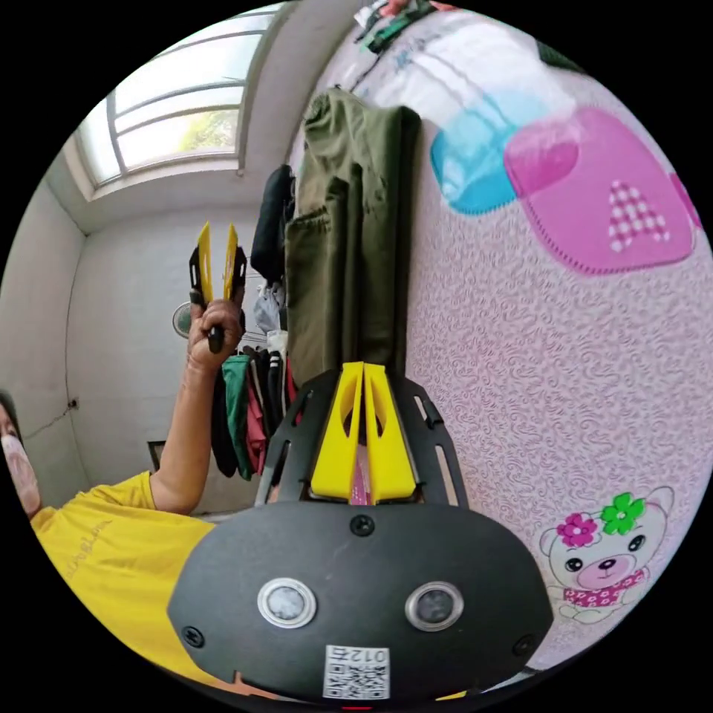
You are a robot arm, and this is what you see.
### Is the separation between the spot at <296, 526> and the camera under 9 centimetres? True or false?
True

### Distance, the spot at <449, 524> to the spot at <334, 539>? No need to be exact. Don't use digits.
Three centimetres

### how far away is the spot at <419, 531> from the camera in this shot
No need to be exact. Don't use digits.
Four centimetres

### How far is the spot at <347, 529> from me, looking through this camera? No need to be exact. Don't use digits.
Four centimetres

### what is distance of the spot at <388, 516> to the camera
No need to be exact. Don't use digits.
Five centimetres

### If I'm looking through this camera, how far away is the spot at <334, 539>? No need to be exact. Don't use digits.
Four centimetres

